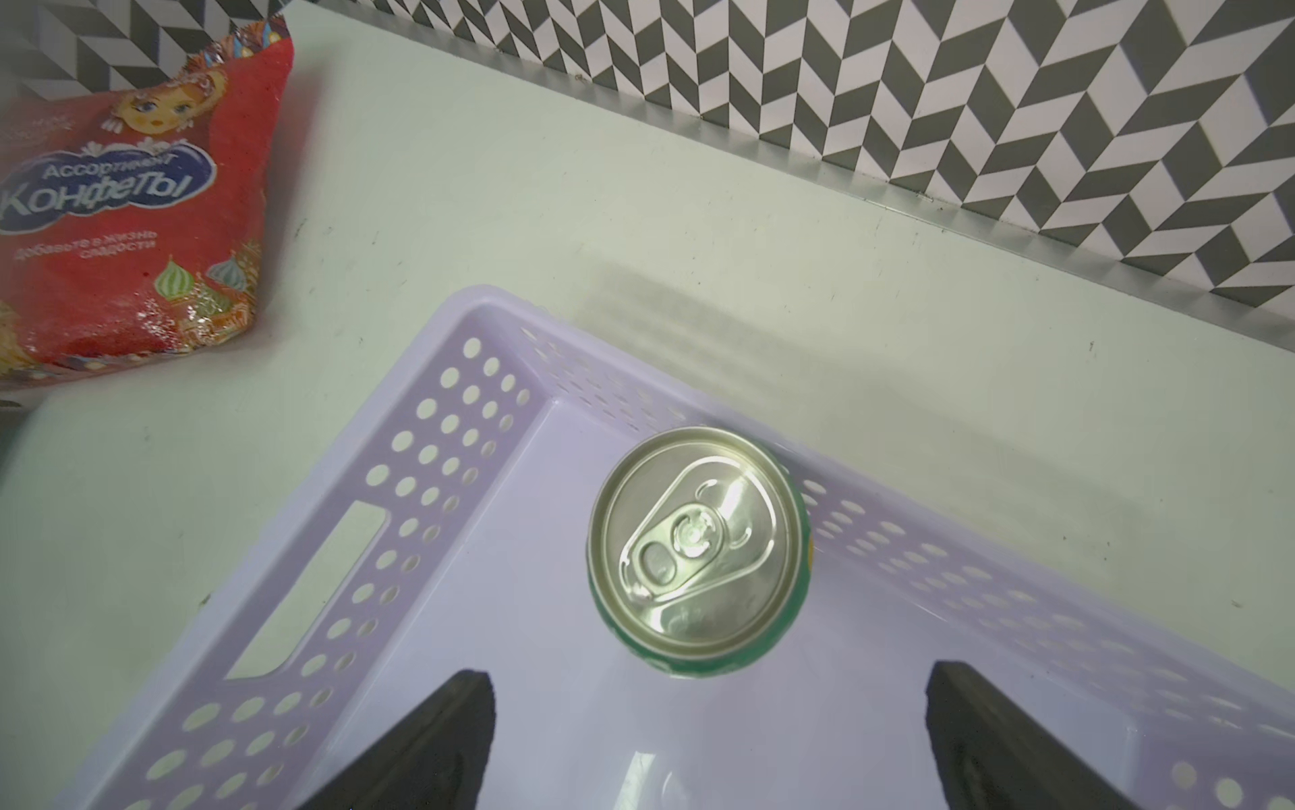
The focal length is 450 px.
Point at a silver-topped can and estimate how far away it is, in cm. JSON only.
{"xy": [699, 530], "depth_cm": 11.4}
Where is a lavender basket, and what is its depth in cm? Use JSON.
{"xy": [474, 457], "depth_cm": 22.6}
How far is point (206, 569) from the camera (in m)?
0.236
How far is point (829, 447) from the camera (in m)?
0.245
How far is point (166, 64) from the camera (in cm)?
40.2
